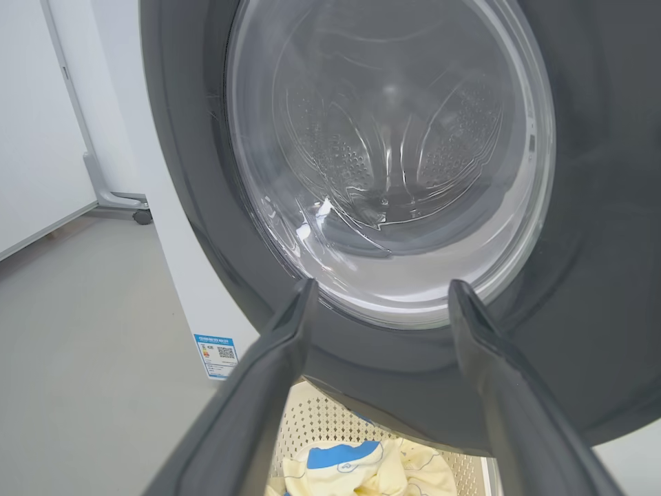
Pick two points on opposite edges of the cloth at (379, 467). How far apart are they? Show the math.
Physical size ≈ 21.0 cm
Edge pixels: (282, 467), (448, 467)
Size in the image = 448 − 282 = 166 px
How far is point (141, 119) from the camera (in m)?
0.366
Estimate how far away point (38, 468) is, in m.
0.467
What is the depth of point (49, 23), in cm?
86.1
